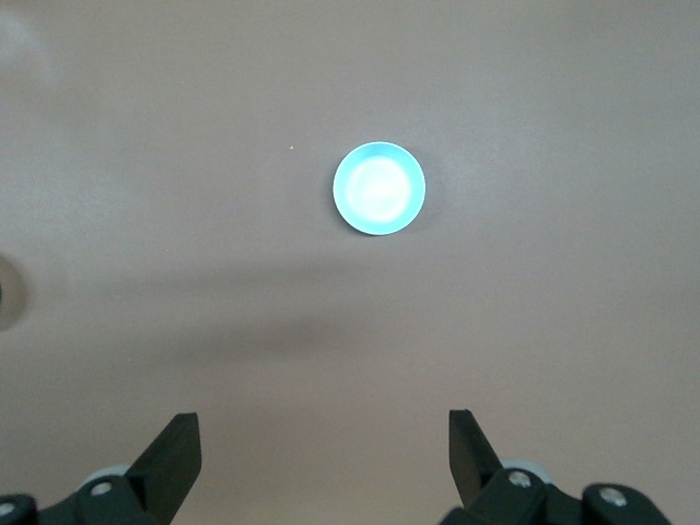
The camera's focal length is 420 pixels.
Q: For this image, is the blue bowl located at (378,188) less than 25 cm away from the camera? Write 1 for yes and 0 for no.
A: 0
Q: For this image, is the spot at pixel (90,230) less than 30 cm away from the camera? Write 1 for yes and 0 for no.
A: 0
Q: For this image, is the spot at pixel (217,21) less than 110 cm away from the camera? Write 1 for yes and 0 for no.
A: 1
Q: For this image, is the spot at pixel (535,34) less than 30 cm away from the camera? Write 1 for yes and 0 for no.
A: 0
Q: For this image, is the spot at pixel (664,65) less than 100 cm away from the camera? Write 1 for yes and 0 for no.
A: 1
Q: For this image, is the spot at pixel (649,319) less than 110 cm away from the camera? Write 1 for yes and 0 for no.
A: 1
